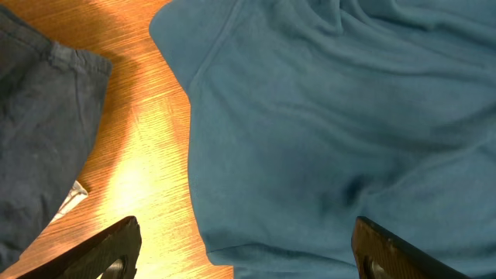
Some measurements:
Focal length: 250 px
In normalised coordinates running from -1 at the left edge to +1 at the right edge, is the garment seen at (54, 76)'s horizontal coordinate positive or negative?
negative

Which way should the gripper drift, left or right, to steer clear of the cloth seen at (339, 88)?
left

